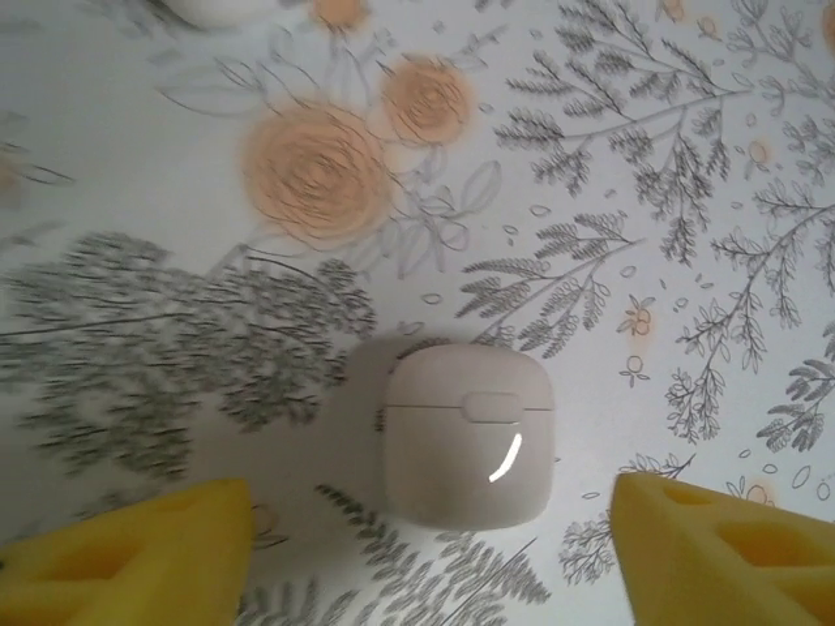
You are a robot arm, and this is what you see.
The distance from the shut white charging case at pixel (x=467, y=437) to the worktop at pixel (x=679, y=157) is 0.137 m.
